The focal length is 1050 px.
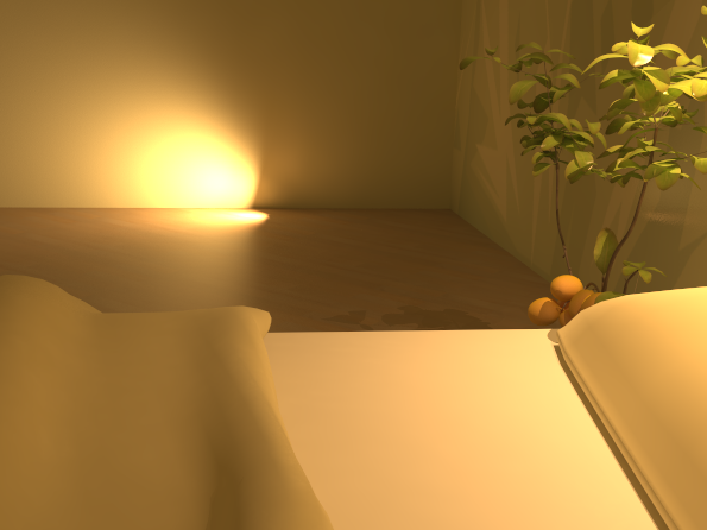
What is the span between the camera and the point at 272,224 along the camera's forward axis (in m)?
4.27

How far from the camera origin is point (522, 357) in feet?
5.50

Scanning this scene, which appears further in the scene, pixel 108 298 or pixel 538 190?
pixel 538 190

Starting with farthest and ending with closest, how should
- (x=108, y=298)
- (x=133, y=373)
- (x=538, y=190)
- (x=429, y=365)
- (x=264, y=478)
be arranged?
(x=538, y=190), (x=108, y=298), (x=429, y=365), (x=133, y=373), (x=264, y=478)

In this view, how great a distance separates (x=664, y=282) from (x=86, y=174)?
8.28ft

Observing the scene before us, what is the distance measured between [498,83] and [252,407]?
121 inches

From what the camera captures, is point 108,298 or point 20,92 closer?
point 108,298

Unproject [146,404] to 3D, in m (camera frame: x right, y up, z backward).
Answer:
(-0.26, -0.17, -1.32)

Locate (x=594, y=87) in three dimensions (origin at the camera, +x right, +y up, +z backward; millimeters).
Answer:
(727, 538, -3205)

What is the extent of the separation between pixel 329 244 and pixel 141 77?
3.65ft

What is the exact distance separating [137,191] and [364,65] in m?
1.11

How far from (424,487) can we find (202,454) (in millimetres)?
258

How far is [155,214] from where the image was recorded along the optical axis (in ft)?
14.2

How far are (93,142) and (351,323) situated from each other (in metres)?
1.82

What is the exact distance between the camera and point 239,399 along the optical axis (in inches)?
48.1

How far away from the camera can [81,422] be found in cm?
125

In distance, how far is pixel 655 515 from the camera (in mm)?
1196

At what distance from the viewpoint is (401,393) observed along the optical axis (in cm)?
150

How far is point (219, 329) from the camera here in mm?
1523

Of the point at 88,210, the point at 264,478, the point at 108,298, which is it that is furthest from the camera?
the point at 88,210

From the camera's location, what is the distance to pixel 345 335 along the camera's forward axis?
5.69 ft

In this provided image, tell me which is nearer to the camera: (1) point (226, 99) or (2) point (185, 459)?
(2) point (185, 459)

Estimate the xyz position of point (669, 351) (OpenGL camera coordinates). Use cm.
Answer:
(40, -11, -138)
